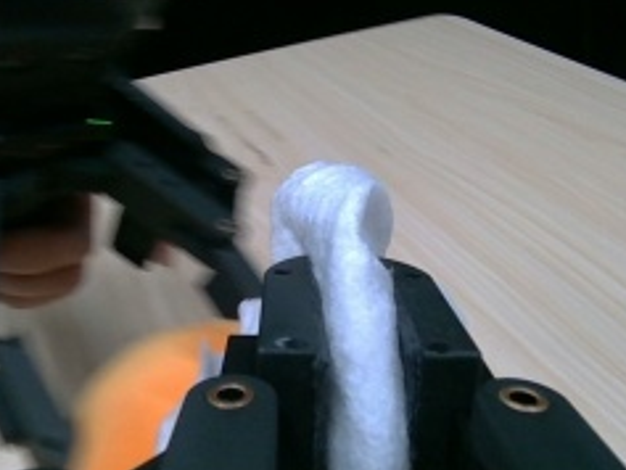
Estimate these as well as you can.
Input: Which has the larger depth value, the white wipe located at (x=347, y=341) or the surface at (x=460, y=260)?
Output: The more distant is the surface at (x=460, y=260).
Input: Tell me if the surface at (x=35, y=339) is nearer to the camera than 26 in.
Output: Yes.
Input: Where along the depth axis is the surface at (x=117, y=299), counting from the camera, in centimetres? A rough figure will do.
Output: About 30 cm.
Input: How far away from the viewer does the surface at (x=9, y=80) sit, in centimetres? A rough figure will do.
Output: Its depth is about 16 cm.
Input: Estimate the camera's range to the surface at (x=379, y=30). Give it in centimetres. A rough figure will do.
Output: The camera is 65 cm from the surface at (x=379, y=30).
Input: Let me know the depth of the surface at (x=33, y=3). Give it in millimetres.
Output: Maybe 146 mm.
